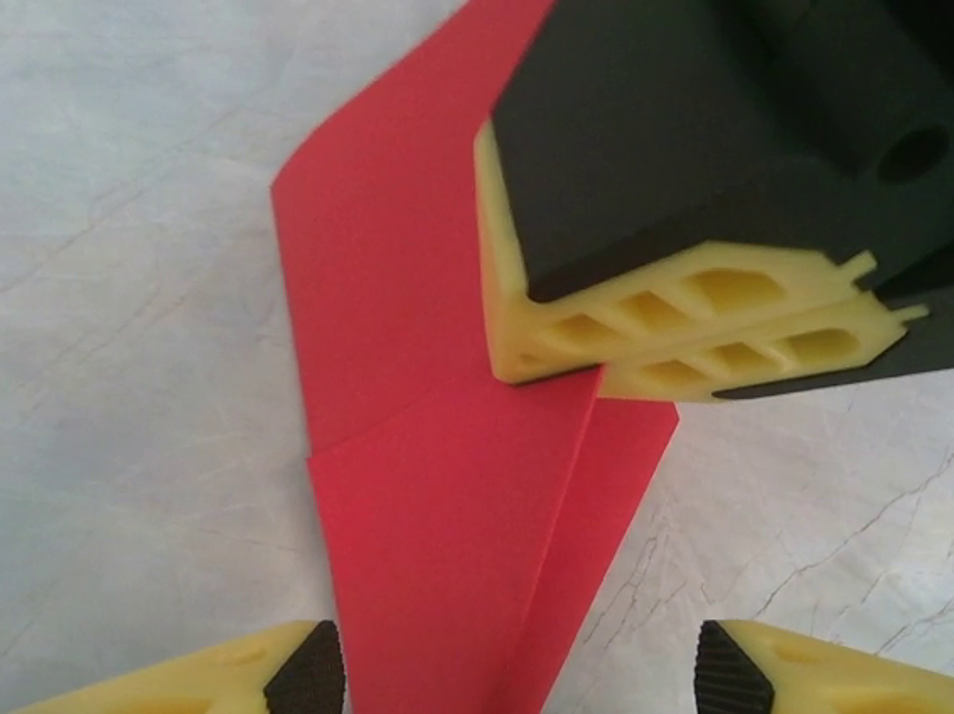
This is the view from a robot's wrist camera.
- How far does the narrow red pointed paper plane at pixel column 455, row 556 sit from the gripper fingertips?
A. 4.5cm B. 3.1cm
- B. 3.1cm
